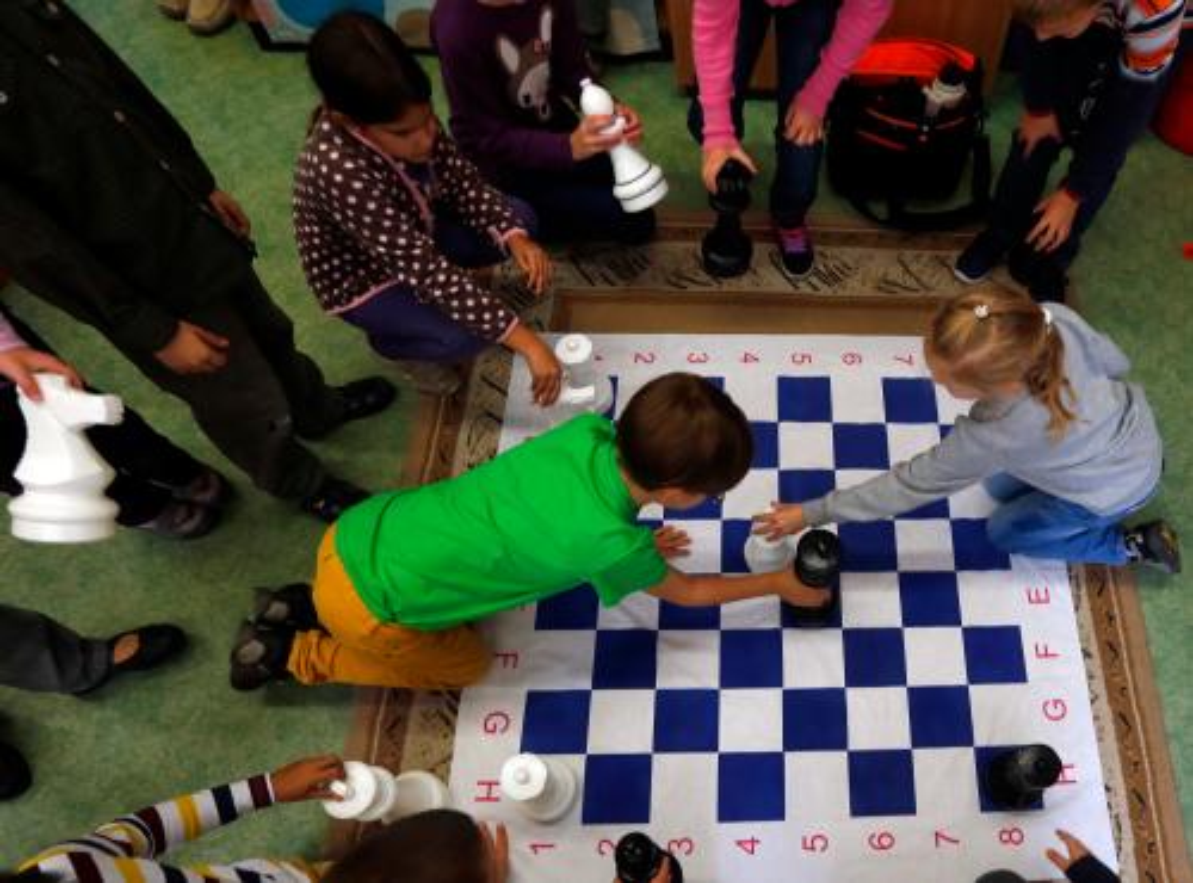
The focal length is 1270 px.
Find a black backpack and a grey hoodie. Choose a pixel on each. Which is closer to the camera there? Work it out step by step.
Black backpack: at (910, 134), depth ~ 281.6 cm
Grey hoodie: at (1024, 442), depth ~ 209.6 cm
Comparison: 209.6 < 281.6
Closer: grey hoodie
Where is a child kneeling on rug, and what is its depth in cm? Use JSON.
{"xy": [514, 547], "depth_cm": 205.3}
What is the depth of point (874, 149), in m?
2.882
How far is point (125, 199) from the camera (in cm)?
201.1
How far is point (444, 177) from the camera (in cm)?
249.9
